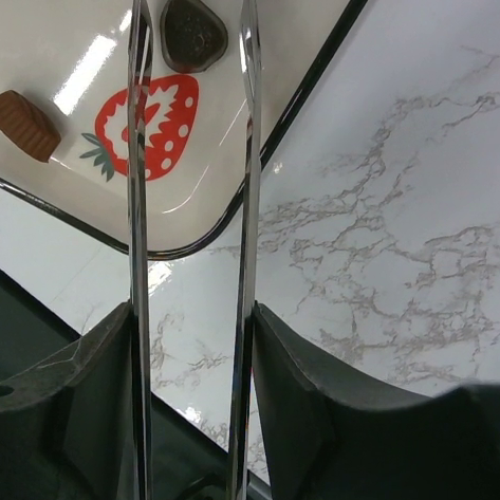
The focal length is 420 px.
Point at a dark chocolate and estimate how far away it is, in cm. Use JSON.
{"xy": [191, 32], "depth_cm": 17.9}
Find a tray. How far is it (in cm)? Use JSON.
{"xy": [179, 202], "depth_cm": 22.2}
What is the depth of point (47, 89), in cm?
20.6
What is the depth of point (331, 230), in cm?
22.6
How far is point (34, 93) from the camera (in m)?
0.207
